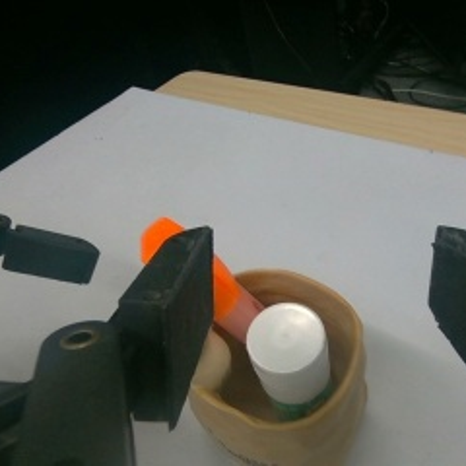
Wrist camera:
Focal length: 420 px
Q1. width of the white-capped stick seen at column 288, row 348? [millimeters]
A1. About 24 millimeters across.

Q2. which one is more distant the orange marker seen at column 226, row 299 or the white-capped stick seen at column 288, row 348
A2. Probably the orange marker.

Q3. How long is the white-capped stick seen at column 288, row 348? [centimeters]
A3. 3.4 centimeters end to end.

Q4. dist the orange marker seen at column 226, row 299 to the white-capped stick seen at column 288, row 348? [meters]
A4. I get 0.039 meters.

